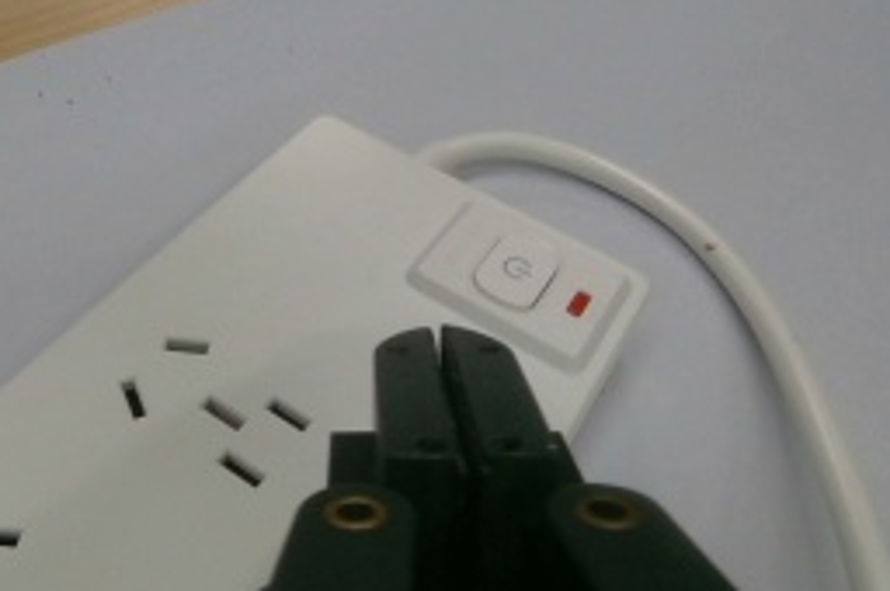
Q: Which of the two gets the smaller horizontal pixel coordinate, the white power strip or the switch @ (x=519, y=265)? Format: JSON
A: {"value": "the white power strip"}
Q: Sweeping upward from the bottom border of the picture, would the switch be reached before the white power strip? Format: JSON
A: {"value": "no"}
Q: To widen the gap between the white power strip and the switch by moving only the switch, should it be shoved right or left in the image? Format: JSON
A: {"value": "right"}
